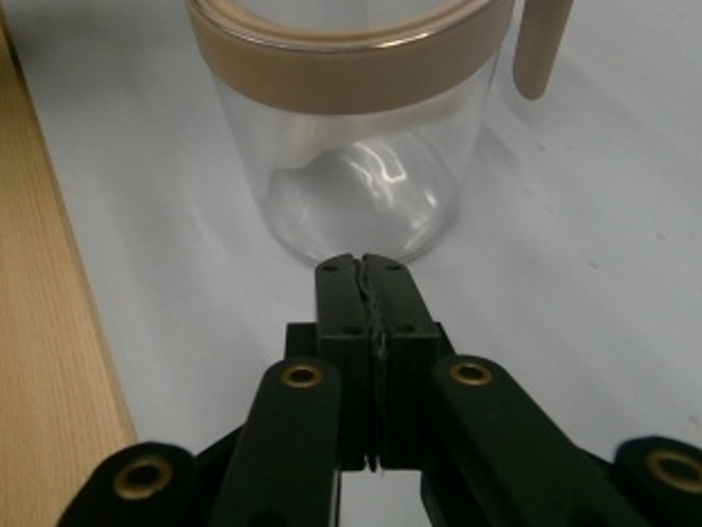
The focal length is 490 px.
In this image, the depth of the jar at (352, 138) is roughly 11 centimeters.
The spot at pixel (586, 323) sits 16 centimeters from the camera.
Taking depth into account, the jar at (352, 138) and the spot at pixel (352, 444) are 7 centimeters apart.
From the viewpoint of this photo, the spot at pixel (505, 152) is 20 centimeters away.
